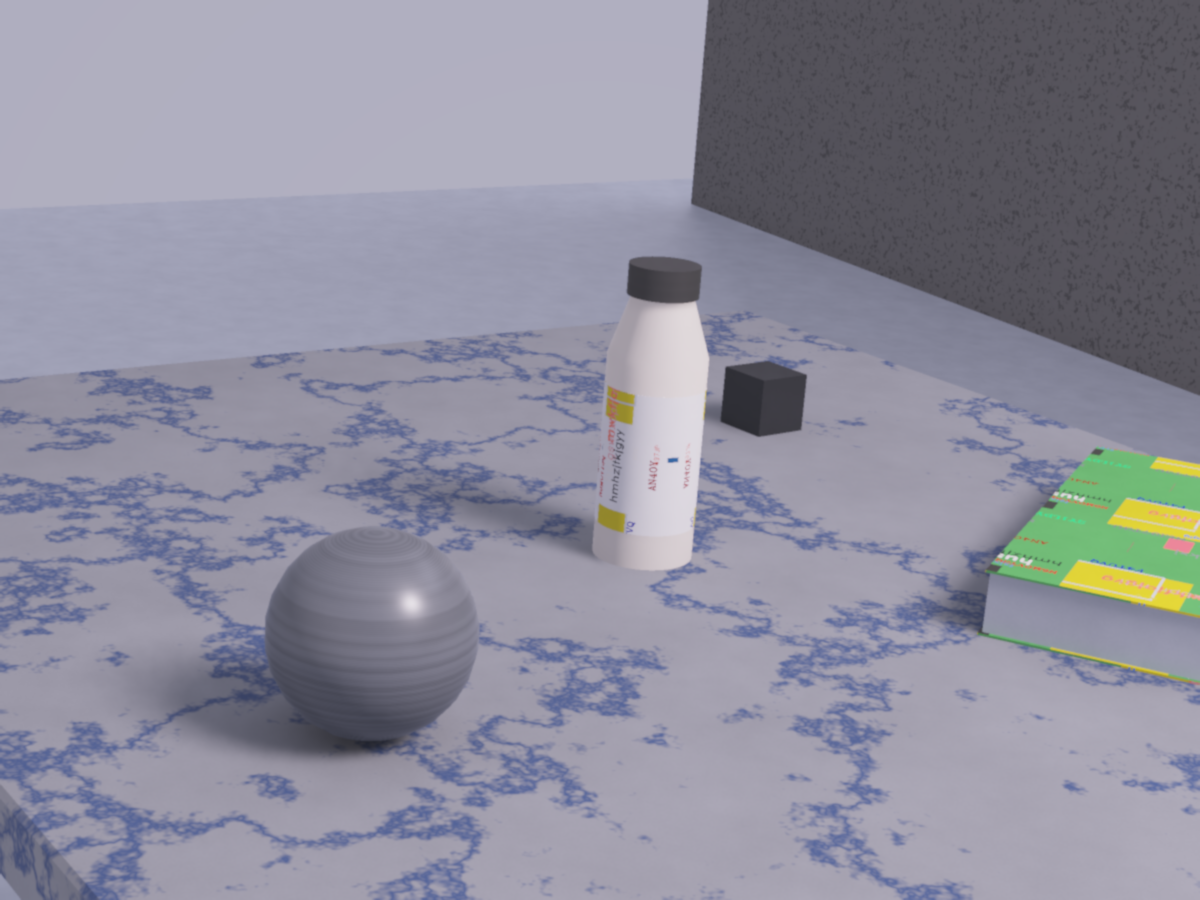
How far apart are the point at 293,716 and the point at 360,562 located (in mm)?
74

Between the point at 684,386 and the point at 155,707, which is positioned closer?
the point at 155,707

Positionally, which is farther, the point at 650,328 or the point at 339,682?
the point at 650,328

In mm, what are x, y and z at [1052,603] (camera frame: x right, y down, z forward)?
(175, 59, 786)

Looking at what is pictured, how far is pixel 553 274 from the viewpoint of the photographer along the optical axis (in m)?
4.739

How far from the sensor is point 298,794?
2.064 feet

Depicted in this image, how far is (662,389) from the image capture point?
2.696ft

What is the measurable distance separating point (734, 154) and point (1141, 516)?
477.0cm

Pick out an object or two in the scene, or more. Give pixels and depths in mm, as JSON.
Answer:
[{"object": "ball", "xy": [371, 633], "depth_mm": 631}]

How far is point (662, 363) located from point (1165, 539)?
224 mm

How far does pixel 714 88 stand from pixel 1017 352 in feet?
5.386

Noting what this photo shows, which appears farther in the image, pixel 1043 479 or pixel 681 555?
pixel 1043 479

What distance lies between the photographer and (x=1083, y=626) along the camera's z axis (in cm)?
78.3

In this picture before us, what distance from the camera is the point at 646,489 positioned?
32.84 inches

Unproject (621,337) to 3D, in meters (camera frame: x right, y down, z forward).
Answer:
(0.009, -0.046, 0.828)

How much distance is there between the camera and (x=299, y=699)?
0.646 metres

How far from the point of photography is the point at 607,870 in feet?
1.959

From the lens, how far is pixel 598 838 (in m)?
0.616
